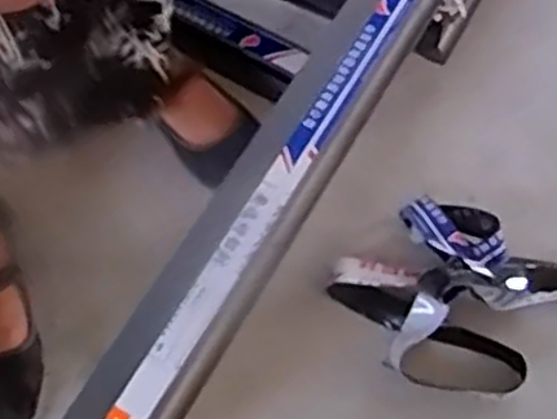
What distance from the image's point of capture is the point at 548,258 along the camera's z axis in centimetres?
87.0

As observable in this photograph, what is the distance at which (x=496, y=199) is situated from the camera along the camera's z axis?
897 millimetres

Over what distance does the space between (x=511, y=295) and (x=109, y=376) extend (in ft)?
1.298

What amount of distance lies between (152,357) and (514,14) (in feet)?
2.083

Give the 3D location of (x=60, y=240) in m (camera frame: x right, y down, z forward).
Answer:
(-0.236, 0.034, 0.954)

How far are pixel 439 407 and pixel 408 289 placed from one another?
12.0cm

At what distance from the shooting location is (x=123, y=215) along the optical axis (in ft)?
3.238

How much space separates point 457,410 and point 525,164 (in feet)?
0.920

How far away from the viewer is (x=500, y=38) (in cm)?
102.4

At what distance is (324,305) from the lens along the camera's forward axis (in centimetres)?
85.5

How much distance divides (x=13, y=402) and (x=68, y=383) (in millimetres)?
66

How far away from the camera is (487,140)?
3.133 feet

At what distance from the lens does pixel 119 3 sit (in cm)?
70.0

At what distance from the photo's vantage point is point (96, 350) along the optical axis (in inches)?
34.27

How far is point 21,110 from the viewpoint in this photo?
754mm

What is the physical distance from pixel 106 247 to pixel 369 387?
0.335m

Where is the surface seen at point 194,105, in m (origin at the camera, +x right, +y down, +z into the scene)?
(-0.085, -0.106, 0.903)

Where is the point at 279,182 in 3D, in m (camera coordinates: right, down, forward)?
(0.001, -0.022, 0.707)
